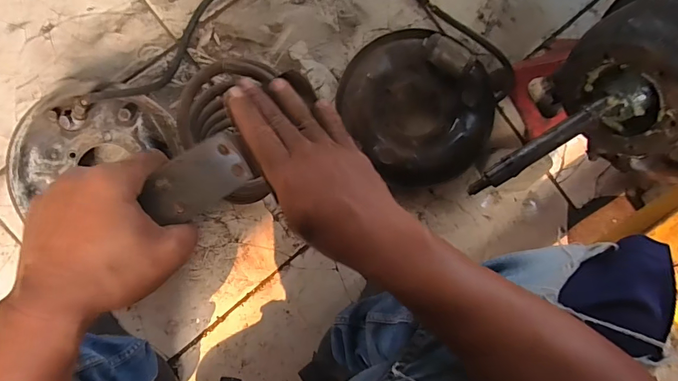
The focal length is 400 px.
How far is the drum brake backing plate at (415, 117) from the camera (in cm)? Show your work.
Edge pixels: (335, 105), (496, 105)
Actual span ≈ 28.1 cm
Apparent span = 496 - 335 = 161 px
Distance from the camera = focal length * actual span / apparent span = 400 * 28.1 / 161 = 69.8 cm
